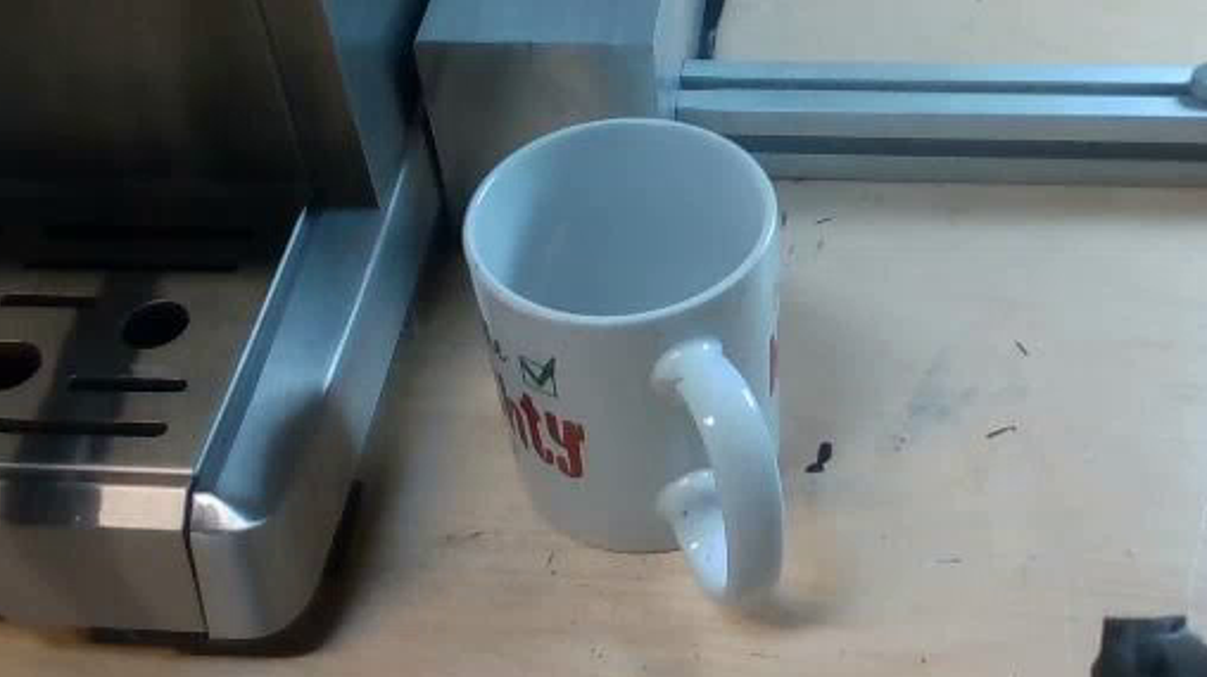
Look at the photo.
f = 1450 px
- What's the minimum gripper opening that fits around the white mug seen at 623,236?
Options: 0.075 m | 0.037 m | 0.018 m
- 0.075 m
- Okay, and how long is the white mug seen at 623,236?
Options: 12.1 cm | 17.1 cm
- 12.1 cm
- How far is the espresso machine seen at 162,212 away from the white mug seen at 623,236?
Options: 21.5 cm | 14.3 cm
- 14.3 cm
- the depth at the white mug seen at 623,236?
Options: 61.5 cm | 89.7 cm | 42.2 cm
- 42.2 cm
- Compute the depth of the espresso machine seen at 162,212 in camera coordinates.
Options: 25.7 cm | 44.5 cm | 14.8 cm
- 44.5 cm
